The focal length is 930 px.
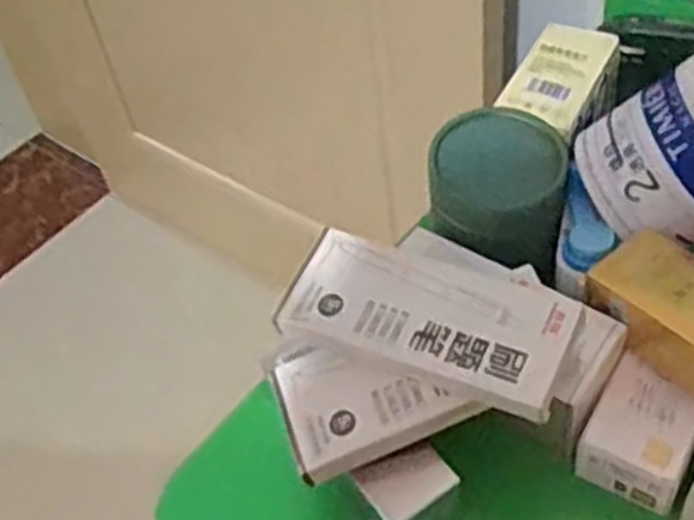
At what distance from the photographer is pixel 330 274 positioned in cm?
50.6

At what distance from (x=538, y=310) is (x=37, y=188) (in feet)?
4.307

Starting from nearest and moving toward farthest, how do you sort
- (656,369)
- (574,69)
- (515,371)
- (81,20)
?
(515,371) → (656,369) → (574,69) → (81,20)

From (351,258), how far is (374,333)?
0.054 m

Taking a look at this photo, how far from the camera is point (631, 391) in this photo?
0.493m

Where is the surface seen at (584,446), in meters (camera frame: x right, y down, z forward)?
(0.127, 0.099, 0.488)

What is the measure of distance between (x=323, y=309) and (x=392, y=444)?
77 millimetres

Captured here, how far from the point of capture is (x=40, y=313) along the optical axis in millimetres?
1609

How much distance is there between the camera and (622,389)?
494mm

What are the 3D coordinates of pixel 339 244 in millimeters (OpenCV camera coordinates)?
(-3, -9, 517)

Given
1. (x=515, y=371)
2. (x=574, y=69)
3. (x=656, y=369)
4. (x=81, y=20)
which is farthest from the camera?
(x=81, y=20)

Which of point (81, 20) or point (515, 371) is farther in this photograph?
point (81, 20)

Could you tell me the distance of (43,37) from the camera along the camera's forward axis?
4.868 ft

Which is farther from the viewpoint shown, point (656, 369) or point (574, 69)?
point (574, 69)

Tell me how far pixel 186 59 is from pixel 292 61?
17.6 centimetres

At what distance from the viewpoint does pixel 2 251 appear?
158.0 centimetres

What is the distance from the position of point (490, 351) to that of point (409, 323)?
4.4 centimetres

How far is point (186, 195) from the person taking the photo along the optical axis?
1.652 meters

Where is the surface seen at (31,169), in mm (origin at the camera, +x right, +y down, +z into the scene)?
(-518, -152, 1639)

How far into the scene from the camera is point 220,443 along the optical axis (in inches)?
20.87

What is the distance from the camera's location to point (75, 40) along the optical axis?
140.1 cm

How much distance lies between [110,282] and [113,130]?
0.272 metres

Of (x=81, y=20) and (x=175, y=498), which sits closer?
(x=175, y=498)
